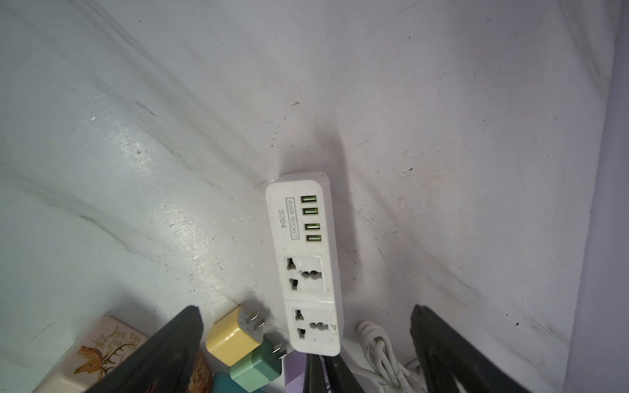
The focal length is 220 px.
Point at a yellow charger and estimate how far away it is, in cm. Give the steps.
Pixel: (234, 336)
Endpoints: (223, 318), (249, 352)
Apparent size = √((249 − 223)² + (352 − 318)²) = 43 px
Physical size ≈ 4.4 cm
Depth = focal length × physical size ÷ apparent size = 220 × 4.4 ÷ 43 = 22.5 cm
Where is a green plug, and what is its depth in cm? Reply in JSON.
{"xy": [256, 369], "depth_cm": 24.4}
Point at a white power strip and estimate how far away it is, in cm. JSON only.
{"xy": [298, 195], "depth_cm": 16.6}
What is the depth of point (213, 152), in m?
0.190
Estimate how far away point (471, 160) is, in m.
0.228
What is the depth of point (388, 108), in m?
0.199
